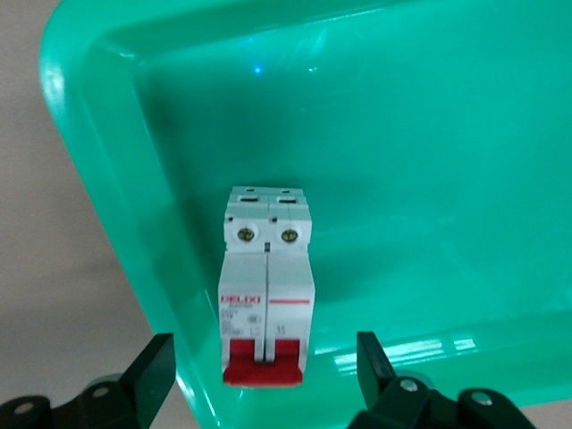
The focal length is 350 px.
The green tray near (411, 179) is the destination. Which way should the breaker be pushed: left or right? Answer: Right
In the camera image, is the green tray near (411, 179) up or down from the breaker? Answer: Up
Based on the image, is the breaker less than 1 inch across? Answer: No
